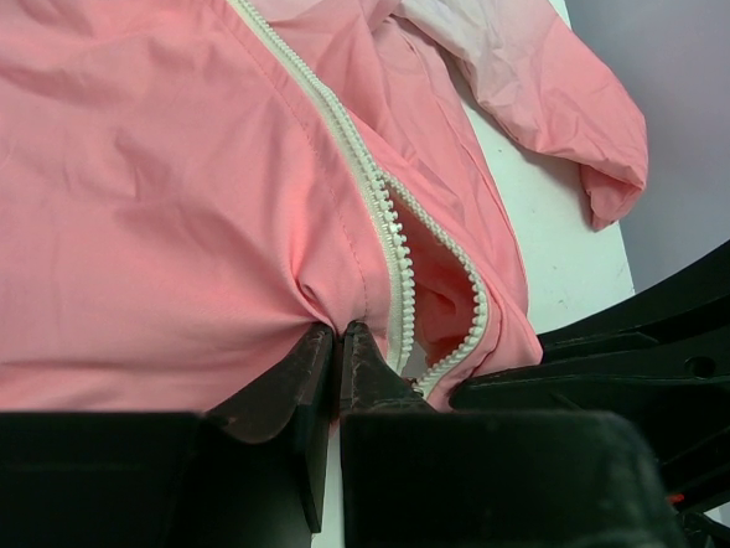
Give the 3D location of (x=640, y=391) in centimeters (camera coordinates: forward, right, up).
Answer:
(16.6, 9.4, -4.0)

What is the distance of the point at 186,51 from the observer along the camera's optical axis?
0.666 ft

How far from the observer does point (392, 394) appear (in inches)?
3.45

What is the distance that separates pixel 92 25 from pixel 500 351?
0.217 meters

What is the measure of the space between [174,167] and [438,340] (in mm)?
121

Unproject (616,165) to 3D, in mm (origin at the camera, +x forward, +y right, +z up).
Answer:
(515, 266, 115)

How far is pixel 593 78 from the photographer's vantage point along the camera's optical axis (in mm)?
566

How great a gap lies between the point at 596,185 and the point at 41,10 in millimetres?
532

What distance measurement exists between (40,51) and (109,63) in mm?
29

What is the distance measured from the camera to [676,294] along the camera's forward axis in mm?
176

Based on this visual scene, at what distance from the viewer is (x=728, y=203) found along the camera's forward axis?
1.846ft

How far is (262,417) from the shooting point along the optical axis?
7.6 cm

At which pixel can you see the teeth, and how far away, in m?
[387, 210], 0.149 m

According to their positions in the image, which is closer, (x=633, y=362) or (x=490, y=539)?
(x=490, y=539)

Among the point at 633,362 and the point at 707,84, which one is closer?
the point at 633,362

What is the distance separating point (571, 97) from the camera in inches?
21.15

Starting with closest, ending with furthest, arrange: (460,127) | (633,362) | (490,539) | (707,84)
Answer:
(490,539)
(633,362)
(460,127)
(707,84)

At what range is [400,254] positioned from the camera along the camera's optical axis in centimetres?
14.5
